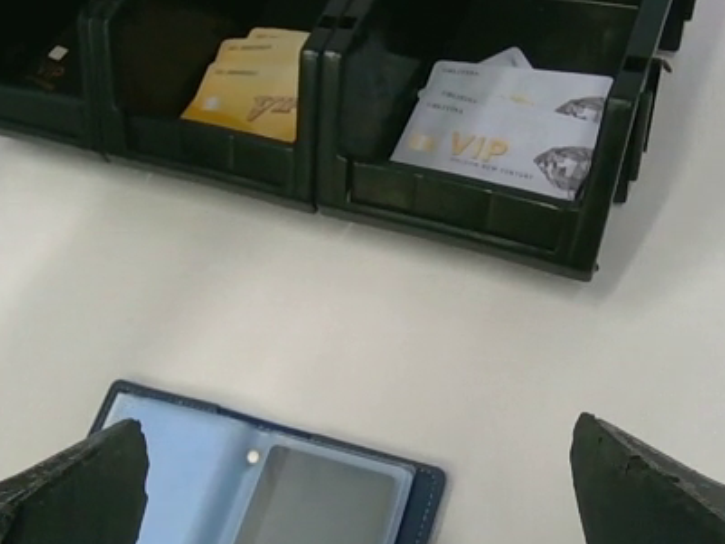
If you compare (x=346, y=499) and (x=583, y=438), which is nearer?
(x=583, y=438)

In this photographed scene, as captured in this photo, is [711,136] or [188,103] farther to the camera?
[188,103]

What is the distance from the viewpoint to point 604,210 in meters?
0.255

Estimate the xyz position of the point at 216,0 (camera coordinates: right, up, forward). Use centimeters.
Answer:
(-7.8, 14.4, 39.4)

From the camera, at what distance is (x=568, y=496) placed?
251 mm

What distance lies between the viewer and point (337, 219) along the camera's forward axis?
0.343 meters

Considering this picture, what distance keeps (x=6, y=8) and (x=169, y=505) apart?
1.008ft

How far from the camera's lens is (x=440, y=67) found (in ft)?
1.163

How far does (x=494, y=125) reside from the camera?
328mm

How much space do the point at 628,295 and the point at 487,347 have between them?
0.061 m

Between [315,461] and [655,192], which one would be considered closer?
[315,461]

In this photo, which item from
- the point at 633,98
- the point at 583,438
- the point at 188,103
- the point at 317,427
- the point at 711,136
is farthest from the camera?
the point at 188,103

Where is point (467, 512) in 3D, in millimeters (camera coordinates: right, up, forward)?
(39, -89, 256)

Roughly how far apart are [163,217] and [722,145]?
26.8cm

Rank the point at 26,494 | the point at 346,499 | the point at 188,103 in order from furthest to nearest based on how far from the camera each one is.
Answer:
the point at 188,103, the point at 346,499, the point at 26,494

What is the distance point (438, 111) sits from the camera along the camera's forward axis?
0.340 meters

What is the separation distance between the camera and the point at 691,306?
0.277 meters

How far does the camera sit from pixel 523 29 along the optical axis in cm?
36.7

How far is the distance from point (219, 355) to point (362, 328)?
6.6 centimetres

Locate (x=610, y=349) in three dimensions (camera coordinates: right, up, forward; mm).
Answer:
(98, -31, 276)

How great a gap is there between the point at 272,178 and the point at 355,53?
0.215ft

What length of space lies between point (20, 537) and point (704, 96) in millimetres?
333

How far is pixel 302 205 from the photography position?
317mm
